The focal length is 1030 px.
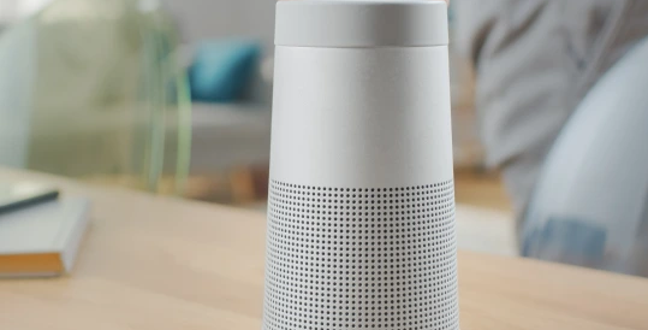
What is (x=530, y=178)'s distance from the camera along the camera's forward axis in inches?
48.9

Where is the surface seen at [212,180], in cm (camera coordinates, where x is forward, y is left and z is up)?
(472, 52, -7)

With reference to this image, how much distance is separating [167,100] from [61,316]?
0.72 m

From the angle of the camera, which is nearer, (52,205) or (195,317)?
(195,317)

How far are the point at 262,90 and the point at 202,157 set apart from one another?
1.81ft

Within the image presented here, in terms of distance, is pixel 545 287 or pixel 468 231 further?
pixel 468 231

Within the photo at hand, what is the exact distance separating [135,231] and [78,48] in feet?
1.84

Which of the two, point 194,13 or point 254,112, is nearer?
point 254,112

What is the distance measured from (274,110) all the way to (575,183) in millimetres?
353

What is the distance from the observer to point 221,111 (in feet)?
14.1

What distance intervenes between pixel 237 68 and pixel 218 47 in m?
0.18

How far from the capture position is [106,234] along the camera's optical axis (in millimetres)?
712

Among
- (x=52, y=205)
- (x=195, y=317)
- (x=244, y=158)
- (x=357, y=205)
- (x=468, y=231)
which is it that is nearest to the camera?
(x=357, y=205)

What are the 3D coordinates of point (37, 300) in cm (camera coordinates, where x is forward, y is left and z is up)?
(55, 15, -7)

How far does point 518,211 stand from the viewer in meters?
1.17

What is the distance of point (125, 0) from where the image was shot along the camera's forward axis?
125cm

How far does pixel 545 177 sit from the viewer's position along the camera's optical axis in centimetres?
74

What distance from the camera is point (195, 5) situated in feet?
20.7

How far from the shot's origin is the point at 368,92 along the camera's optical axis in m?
0.40

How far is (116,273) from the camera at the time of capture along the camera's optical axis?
0.61 metres

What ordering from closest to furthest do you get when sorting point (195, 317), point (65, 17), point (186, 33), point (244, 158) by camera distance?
point (195, 317) → point (65, 17) → point (244, 158) → point (186, 33)

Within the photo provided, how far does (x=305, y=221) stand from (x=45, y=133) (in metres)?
0.83

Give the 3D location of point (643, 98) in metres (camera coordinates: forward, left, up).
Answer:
(0.72, -0.22, 0.05)
